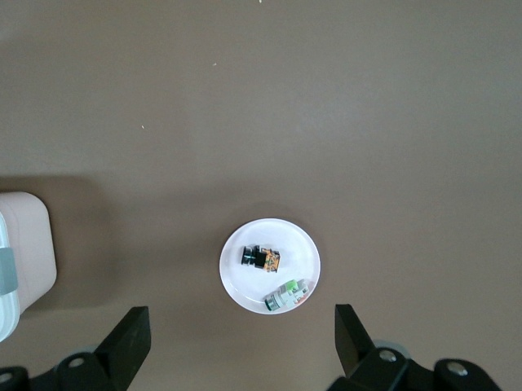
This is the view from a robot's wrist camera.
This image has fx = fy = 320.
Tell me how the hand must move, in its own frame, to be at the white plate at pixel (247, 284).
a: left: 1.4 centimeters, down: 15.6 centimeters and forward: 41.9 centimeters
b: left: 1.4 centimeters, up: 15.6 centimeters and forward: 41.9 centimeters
a
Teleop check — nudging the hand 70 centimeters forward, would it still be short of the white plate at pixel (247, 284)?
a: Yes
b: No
b
